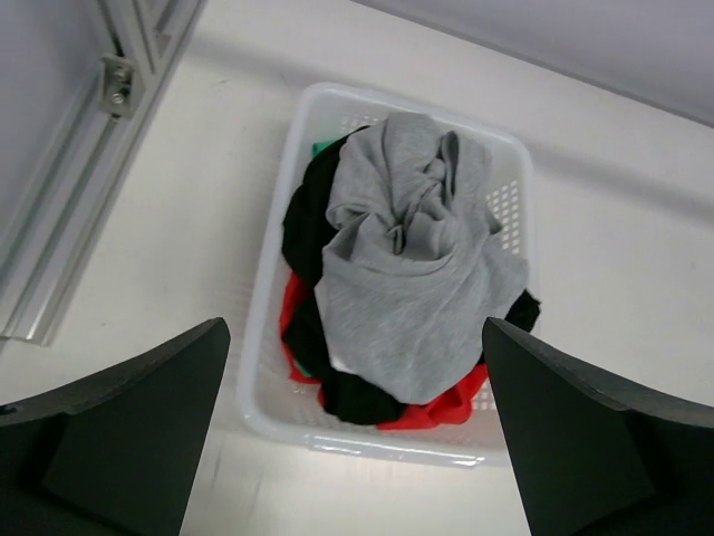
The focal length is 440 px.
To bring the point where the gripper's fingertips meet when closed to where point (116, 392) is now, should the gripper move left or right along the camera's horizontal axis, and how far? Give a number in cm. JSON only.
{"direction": "left", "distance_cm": 4.5}

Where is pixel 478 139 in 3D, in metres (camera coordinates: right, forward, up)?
(0.133, 0.492, 0.153)

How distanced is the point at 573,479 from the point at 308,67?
59.6 centimetres

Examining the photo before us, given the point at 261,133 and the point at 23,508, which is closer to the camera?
the point at 23,508

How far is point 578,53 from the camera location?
27.61 inches

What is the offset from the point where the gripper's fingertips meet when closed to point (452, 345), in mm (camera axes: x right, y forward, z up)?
(76, 200, -39)

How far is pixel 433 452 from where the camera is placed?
355mm

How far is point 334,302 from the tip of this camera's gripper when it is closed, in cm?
19.1

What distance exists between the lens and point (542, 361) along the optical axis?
0.333 feet

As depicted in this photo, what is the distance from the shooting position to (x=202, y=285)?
45.4cm

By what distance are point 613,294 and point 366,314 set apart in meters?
0.418

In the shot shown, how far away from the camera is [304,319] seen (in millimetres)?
393

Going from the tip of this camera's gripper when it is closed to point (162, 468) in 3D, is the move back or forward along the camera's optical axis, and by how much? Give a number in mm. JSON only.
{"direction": "back", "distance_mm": 49}

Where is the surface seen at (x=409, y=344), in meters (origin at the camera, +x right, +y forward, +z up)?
(0.038, 0.335, -0.053)

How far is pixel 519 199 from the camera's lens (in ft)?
1.563

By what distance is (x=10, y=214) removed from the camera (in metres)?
0.415

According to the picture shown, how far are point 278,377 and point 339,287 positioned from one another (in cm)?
14.7

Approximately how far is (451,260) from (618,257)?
0.386 m

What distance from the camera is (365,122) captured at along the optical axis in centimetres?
48.0

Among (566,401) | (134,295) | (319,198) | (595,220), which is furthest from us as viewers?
(595,220)

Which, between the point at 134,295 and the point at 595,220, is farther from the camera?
the point at 595,220

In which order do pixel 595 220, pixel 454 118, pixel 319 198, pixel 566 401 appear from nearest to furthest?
pixel 566 401 → pixel 319 198 → pixel 454 118 → pixel 595 220

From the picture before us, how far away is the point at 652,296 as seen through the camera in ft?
1.961

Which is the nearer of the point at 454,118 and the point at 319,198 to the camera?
the point at 319,198

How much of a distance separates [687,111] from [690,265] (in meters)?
0.309

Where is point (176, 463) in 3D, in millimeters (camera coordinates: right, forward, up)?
(-46, 108, -47)

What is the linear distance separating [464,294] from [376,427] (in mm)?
135
